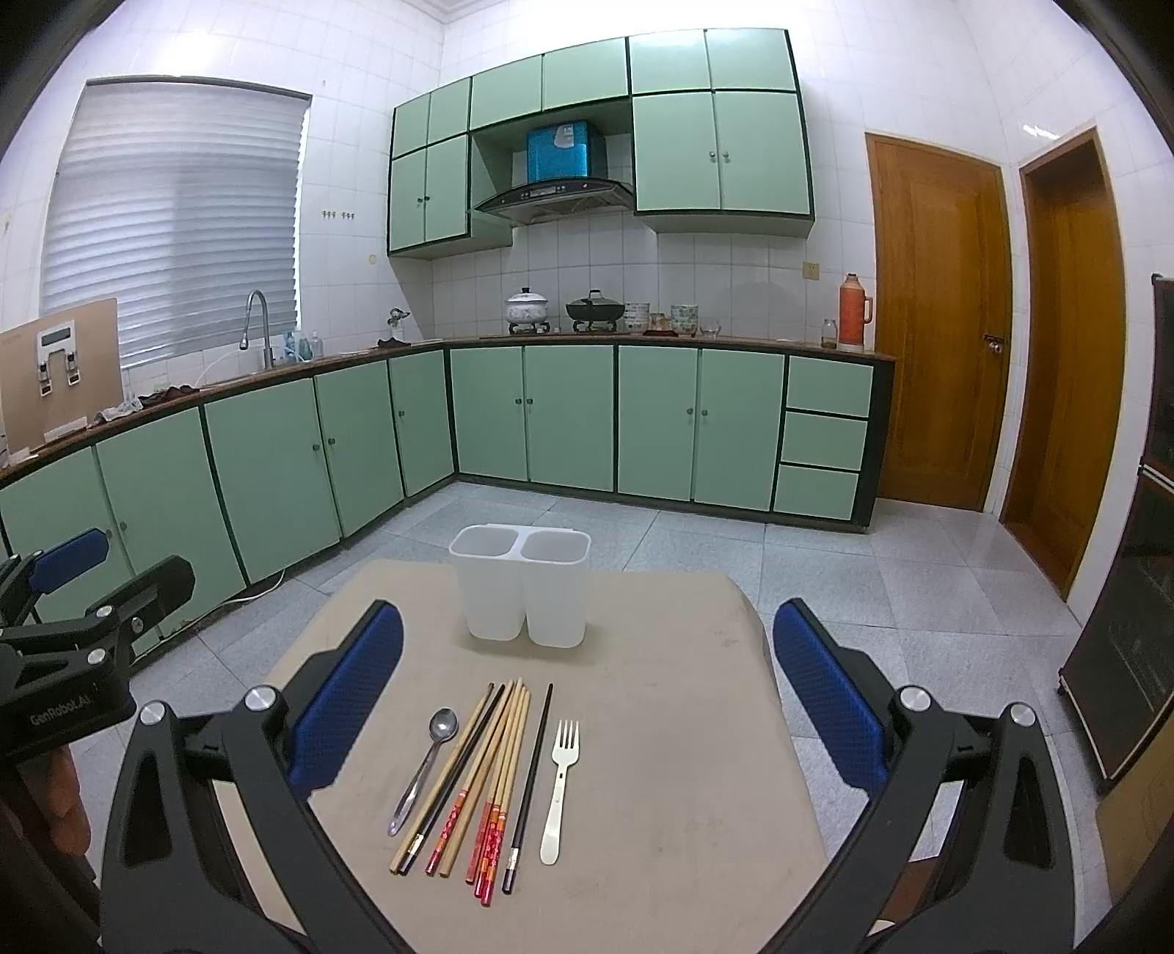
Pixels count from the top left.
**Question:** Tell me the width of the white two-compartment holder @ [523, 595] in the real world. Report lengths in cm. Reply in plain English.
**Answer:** The white two-compartment holder @ [523, 595] is roughly 14.5 centimeters across.

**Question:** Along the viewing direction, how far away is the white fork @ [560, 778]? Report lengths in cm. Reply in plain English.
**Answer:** The estimated depth of the white fork @ [560, 778] from the camera is 32.8 centimeters.

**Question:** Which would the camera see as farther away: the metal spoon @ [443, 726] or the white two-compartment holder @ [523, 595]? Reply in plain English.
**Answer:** When the metal spoon @ [443, 726] and the white two-compartment holder @ [523, 595] are compared by camera distance, the farther is the white two-compartment holder.

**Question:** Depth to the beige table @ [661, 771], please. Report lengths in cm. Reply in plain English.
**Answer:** The beige table @ [661, 771] sits 33.5 centimeters from the camera.

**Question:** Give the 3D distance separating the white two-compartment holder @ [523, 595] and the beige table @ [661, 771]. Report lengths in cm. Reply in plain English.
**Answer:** The estimated distance from the beige table @ [661, 771] to the white two-compartment holder @ [523, 595] is 24.3 centimeters.

